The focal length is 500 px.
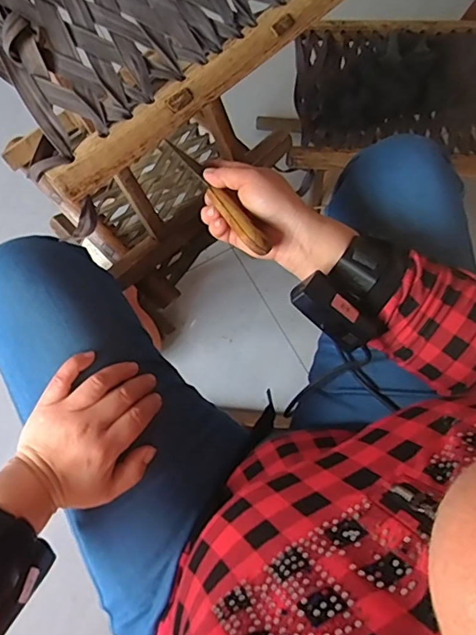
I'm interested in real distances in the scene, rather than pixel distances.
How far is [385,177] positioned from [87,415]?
1.123ft

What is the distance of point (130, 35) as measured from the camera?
34.9cm

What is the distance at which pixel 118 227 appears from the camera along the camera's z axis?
0.643 metres

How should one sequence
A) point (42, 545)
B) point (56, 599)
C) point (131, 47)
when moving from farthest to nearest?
1. point (56, 599)
2. point (42, 545)
3. point (131, 47)

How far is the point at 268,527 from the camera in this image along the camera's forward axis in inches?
10.77

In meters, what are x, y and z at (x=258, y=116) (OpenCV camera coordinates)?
(0.042, -0.408, 0.976)

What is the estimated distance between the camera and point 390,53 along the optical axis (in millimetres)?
686

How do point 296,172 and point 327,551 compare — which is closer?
point 327,551

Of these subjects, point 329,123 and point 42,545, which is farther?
point 329,123

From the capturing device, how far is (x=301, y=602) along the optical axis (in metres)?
0.217

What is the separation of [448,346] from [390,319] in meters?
0.048

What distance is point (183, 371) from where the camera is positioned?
91.4 cm

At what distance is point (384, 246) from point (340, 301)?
0.215ft

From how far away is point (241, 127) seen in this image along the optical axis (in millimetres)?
1001

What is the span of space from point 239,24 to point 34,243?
269mm

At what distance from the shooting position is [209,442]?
506 mm

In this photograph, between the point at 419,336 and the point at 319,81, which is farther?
the point at 319,81

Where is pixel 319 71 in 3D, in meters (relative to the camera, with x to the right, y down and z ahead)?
(0.122, -0.366, 0.715)

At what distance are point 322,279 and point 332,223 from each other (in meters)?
0.052

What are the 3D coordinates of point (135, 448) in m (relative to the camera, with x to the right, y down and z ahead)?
(-0.087, 0.108, 0.427)

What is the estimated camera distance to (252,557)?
0.257m

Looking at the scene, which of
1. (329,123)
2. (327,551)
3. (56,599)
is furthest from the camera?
(56,599)

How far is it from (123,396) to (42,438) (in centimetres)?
7.2
